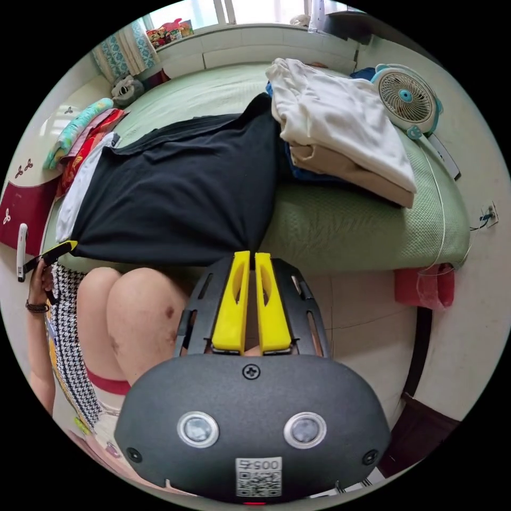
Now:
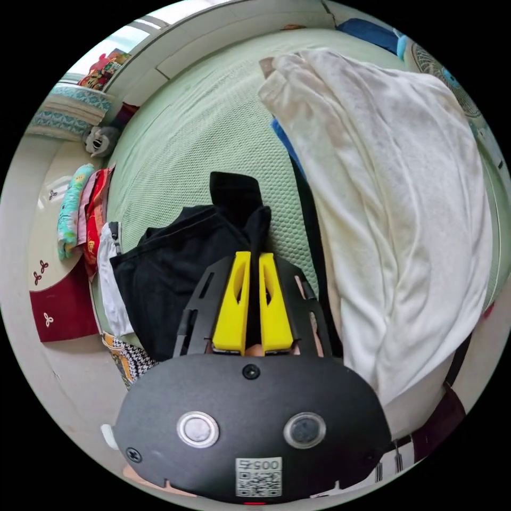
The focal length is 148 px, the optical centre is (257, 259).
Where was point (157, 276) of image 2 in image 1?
[139, 161]
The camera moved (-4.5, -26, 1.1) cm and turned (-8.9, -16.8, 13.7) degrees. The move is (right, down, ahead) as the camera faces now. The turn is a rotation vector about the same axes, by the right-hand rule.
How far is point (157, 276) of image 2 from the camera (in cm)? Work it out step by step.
In image 1: (139, 161)
Lens distortion: too large to triangulate
Depth ≈ 29.1 cm
